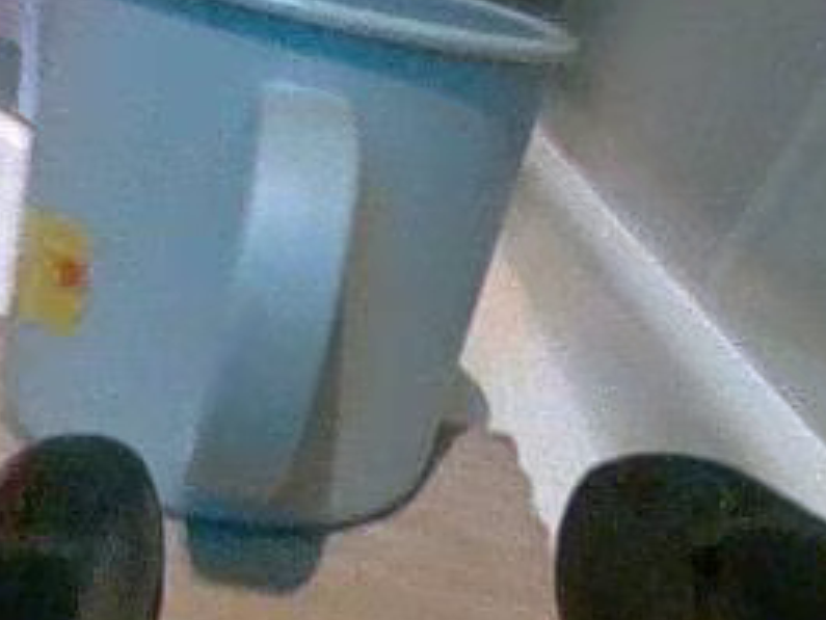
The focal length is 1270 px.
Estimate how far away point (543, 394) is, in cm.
26.5
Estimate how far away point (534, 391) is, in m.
0.267
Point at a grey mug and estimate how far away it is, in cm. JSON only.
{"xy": [263, 257], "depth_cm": 14.4}
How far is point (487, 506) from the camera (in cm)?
22.0
